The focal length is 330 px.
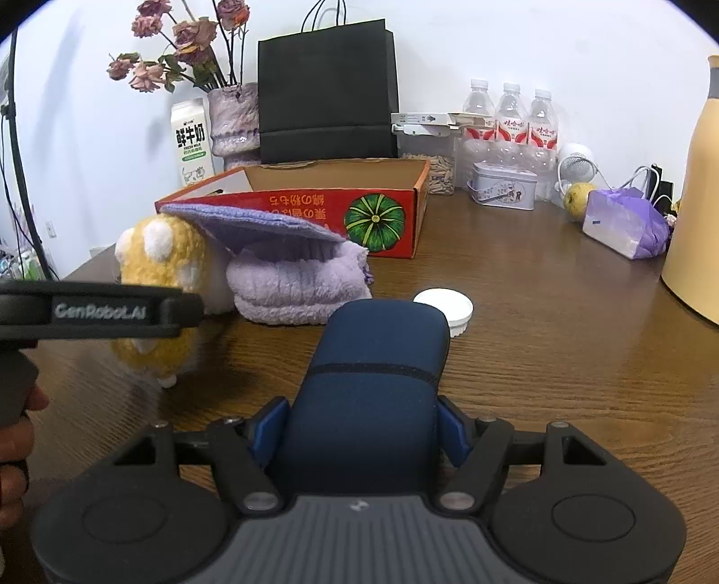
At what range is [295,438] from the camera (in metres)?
0.12

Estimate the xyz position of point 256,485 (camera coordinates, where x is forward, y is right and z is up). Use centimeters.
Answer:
(6.1, -2.2, -3.3)

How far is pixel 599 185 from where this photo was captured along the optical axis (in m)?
0.48

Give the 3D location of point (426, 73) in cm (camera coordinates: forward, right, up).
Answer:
(51.1, 12.8, 49.1)

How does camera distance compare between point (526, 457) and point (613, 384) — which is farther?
point (613, 384)

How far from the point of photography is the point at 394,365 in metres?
0.14

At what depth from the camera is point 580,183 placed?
0.42m

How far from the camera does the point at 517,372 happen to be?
19.2 centimetres

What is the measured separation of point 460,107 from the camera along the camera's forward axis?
1.756 ft

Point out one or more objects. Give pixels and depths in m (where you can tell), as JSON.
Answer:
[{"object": "dark blue case", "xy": [373, 382], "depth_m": 0.132}, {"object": "red box", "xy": [315, 216]}]

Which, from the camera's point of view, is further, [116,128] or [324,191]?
[116,128]

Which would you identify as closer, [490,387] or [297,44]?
[490,387]

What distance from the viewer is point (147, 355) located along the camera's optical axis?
0.516 feet

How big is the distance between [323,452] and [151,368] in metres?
0.12

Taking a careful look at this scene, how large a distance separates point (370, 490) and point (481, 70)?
701 mm

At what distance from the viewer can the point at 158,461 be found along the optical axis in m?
0.06

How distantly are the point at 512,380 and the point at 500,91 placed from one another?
599 millimetres

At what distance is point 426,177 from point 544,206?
321mm
